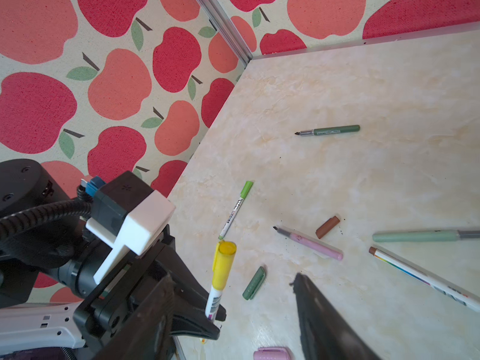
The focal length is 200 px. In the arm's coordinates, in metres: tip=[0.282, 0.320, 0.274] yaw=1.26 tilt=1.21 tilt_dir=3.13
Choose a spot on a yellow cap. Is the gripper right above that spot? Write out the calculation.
Yellow cap: pixel (223, 264)
Spot straight below the gripper: (355, 312)
Offset right in the picture ≈ -0.025 m
Offset up in the picture ≈ 0.016 m
Picture right, in the arm's axes = (cos(yaw), sin(yaw)) = (cos(1.26), sin(1.26)) = (0.306, 0.952)
Picture up, in the arm's axes = (-sin(yaw), cos(yaw)) = (-0.952, 0.306)
Move = offset right × picture right + offset up × picture up = -0.025 × (0.306, 0.952) + 0.016 × (-0.952, 0.306) = (-0.023, -0.019) m
Goal = tip + move = (0.282, 0.320) + (-0.023, -0.019) = (0.259, 0.301) m
Distance to move = √((-0.023)² + (-0.019)²) = 0.030 m
Lined up (within 0.02 m)? 0.030 ≥ 0.02, so no
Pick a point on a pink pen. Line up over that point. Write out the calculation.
Pink pen: pixel (310, 243)
Spot straight below the gripper: (355, 312)
Offset right in the picture ≈ -0.034 m
Offset up in the picture ≈ 0.088 m
Picture right, in the arm's axes = (cos(yaw), sin(yaw)) = (cos(1.26), sin(1.26)) = (0.306, 0.952)
Picture up, in the arm's axes = (-sin(yaw), cos(yaw)) = (-0.952, 0.306)
Move = offset right × picture right + offset up × picture up = -0.034 × (0.306, 0.952) + 0.088 × (-0.952, 0.306) = (-0.094, -0.005) m
Goal = tip + move = (0.282, 0.320) + (-0.094, -0.005) = (0.188, 0.315) m
Distance to move = √((-0.094)² + (-0.005)²) = 0.094 m
Lined up already (within 0.02 m)? 0.094 ≥ 0.02, so no
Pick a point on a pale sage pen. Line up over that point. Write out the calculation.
Pale sage pen: pixel (441, 236)
Spot straight below the gripper: (355, 312)
Offset right in the picture ≈ 0.116 m
Offset up in the picture ≈ 0.064 m
Picture right, in the arm's axes = (cos(yaw), sin(yaw)) = (cos(1.26), sin(1.26)) = (0.306, 0.952)
Picture up, in the arm's axes = (-sin(yaw), cos(yaw)) = (-0.952, 0.306)
Move = offset right × picture right + offset up × picture up = 0.116 × (0.306, 0.952) + 0.064 × (-0.952, 0.306) = (-0.025, 0.130) m
Goal = tip + move = (0.282, 0.320) + (-0.025, 0.130) = (0.257, 0.450) m
Distance to move = √((-0.025)² + 0.130²) = 0.132 m
Lined up already (within 0.02 m)? 0.132 ≥ 0.02, so no
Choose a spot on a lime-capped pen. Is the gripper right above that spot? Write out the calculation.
Lime-capped pen: pixel (235, 210)
Spot straight below the gripper: (355, 312)
Offset right in the picture ≈ -0.185 m
Offset up in the picture ≈ 0.189 m
Picture right, in the arm's axes = (cos(yaw), sin(yaw)) = (cos(1.26), sin(1.26)) = (0.306, 0.952)
Picture up, in the arm's axes = (-sin(yaw), cos(yaw)) = (-0.952, 0.306)
Move = offset right × picture right + offset up × picture up = -0.185 × (0.306, 0.952) + 0.189 × (-0.952, 0.306) = (-0.237, -0.118) m
Goal = tip + move = (0.282, 0.320) + (-0.237, -0.118) = (0.045, 0.202) m
Distance to move = √((-0.237)² + (-0.118)²) = 0.265 m
Lined up (within 0.02 m)? 0.265 ≥ 0.02, so no
